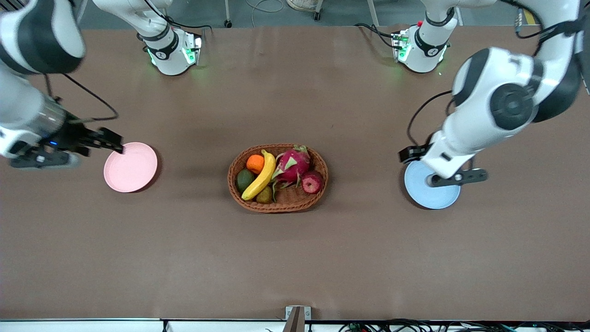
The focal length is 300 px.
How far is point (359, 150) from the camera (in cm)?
116.1
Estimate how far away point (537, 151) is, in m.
1.147
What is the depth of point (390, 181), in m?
1.121
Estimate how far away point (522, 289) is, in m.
0.977
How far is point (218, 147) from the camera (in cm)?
117.7
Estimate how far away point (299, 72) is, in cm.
127.7
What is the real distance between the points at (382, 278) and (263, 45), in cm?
104.4
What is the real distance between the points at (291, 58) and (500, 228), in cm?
101.8
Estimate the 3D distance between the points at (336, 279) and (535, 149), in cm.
90.3
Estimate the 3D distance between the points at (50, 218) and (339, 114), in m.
1.126
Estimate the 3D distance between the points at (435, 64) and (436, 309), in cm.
94.1
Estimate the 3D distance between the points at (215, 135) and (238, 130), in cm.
9.6
